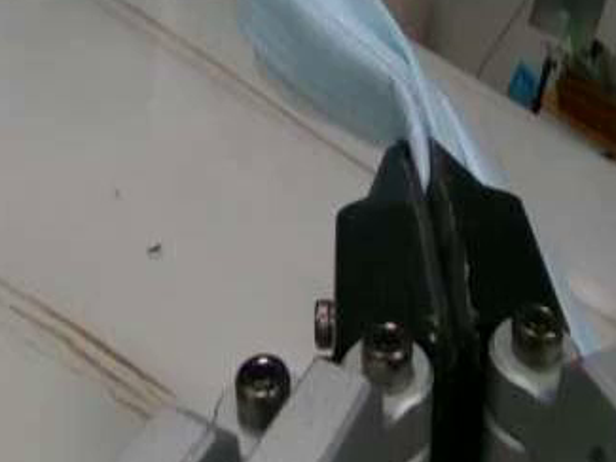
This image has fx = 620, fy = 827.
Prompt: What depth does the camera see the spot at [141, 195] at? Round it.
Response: about 0.49 meters

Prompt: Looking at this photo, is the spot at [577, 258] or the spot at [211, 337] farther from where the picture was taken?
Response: the spot at [577, 258]

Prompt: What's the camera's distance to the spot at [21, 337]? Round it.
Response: about 0.36 meters

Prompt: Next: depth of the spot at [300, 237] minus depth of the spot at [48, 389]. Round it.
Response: about 0.14 meters

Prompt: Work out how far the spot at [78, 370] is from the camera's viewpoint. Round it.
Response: about 0.36 meters

